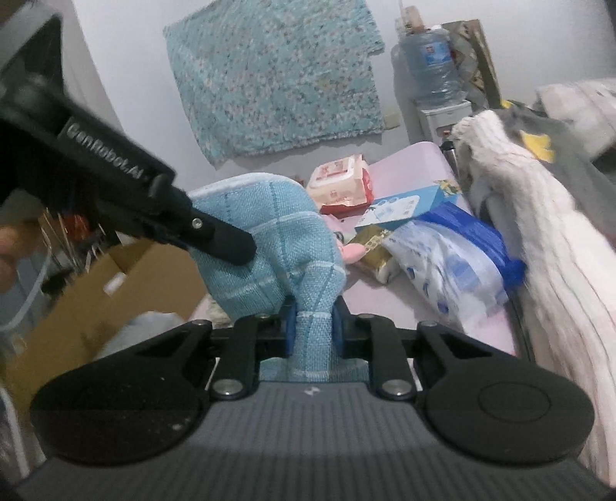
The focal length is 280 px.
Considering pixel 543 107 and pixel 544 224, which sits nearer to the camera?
pixel 544 224

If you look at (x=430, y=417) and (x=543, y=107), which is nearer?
(x=430, y=417)

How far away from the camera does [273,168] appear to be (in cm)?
190.6

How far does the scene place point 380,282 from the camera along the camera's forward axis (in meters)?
0.306

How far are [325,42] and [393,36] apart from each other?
386mm

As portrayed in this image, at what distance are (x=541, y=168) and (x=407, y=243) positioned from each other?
18.6 cm

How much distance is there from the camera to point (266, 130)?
5.670 feet

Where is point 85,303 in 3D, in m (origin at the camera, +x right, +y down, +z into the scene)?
(-0.466, 0.143, 0.452)

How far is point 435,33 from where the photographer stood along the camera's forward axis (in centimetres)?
106.7

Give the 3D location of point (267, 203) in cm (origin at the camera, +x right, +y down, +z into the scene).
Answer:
(-1.9, -1.4, 12.9)

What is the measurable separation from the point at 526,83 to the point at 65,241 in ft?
11.723

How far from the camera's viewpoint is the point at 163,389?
50 mm

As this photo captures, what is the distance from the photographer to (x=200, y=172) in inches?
72.63

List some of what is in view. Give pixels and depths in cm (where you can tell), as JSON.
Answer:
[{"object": "white water dispenser", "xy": [443, 120]}, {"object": "speckled turquoise knitted cloth", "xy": [277, 85], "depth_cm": 156.5}, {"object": "pale plain wall", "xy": [127, 77], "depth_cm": 131.2}]

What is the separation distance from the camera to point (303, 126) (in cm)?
168.2

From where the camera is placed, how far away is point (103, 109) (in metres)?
1.195

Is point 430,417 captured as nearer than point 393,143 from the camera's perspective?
Yes

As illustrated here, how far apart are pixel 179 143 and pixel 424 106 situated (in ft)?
4.937
